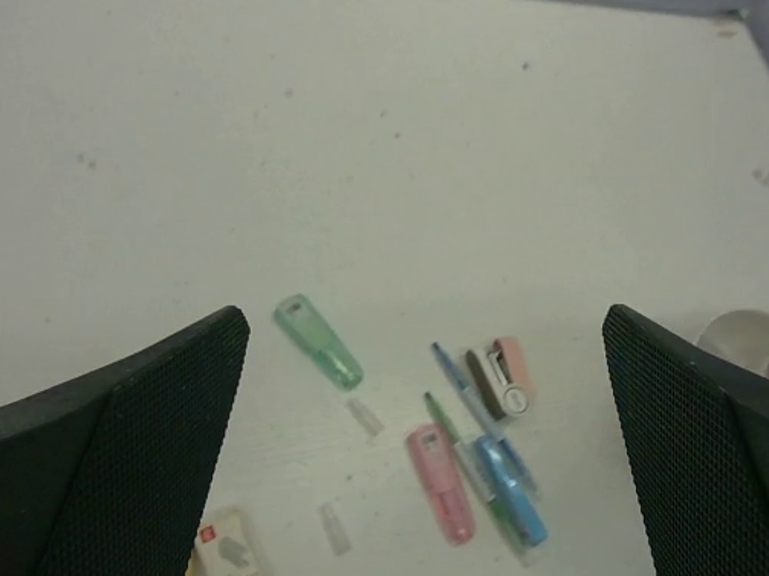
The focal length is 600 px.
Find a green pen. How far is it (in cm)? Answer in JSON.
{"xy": [467, 459], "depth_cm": 45.3}
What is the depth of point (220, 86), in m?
0.544
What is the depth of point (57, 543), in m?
0.080
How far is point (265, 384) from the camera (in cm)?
44.0
